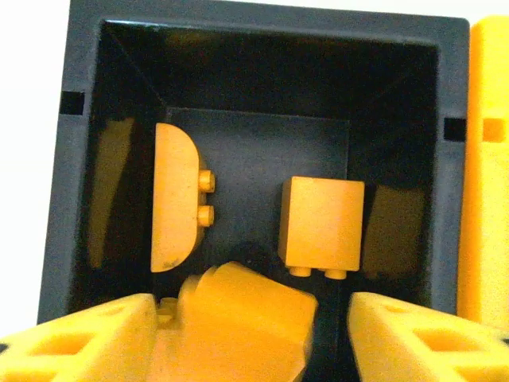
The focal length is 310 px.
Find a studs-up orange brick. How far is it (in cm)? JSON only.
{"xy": [320, 228], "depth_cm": 13.3}
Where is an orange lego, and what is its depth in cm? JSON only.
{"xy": [183, 181], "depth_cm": 13.2}
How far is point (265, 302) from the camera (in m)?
0.123
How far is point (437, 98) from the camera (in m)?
0.091
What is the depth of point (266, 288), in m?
0.133
